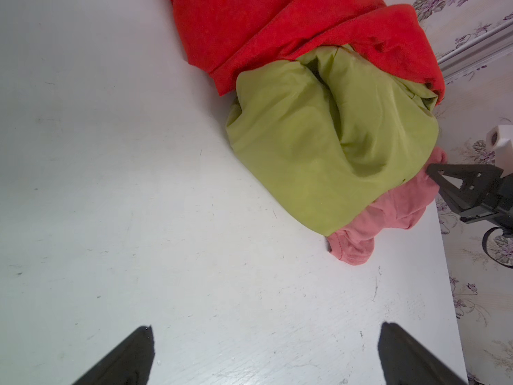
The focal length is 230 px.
Would the hand remain short of the fabric at (396, 209) following a 11 centimetres forward move along its axis? Answer yes or no.

Yes.

How far forward, along the gripper's axis, is the red cloth at (237, 35) from the tips of the jaws? Round it. Write numbers in words.

Nineteen centimetres.

Tell me the sideways offset of the fabric at (396, 209) relative to the end effector. Round it. Write numbers in words.

Twenty centimetres to the right.

